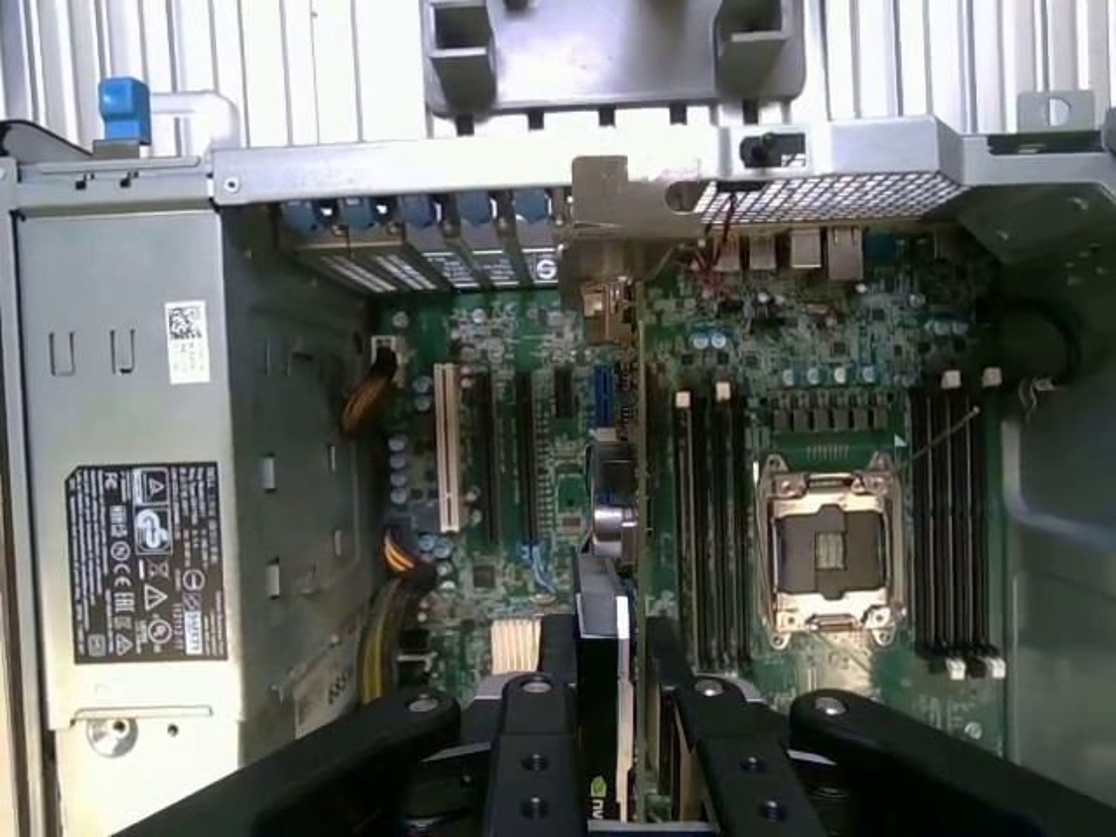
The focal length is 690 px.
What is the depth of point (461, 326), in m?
0.360
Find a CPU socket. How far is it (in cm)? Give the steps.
Pixel: (830, 527)
Edges: (828, 473), (833, 630)
Apparent span = √((833 − 828)² + (630 − 473)²) = 157 px
Actual span ≈ 8.2 cm
Depth = focal length × actual span / apparent span = 690 × 8.2 / 157 = 36.0 cm
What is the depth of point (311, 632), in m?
0.279
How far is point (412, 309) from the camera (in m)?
0.360
